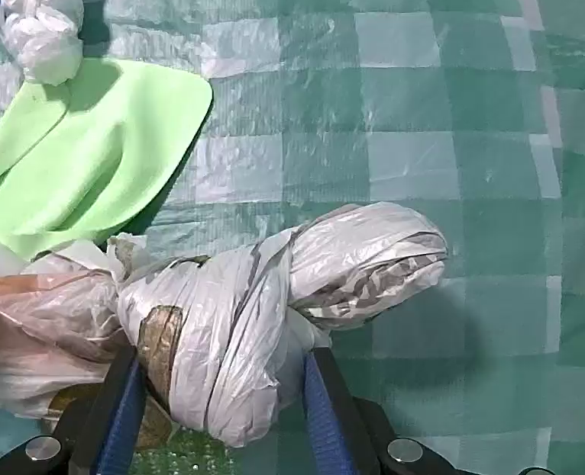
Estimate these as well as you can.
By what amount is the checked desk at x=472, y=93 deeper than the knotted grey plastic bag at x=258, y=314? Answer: about 3.0 inches
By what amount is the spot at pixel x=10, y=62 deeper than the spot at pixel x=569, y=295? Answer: about 2.0 inches
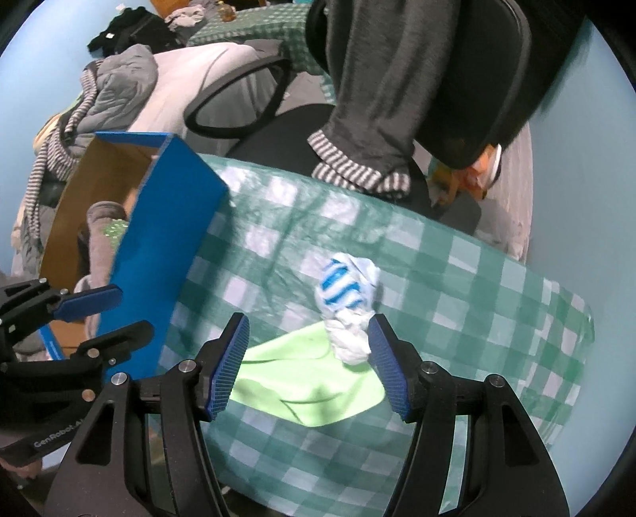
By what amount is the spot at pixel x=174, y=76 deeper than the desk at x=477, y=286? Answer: about 22.8 inches
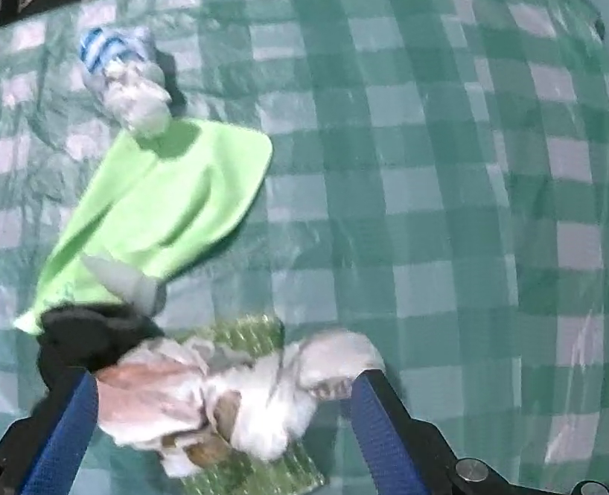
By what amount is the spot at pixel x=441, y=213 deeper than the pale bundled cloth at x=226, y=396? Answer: about 2.7 inches
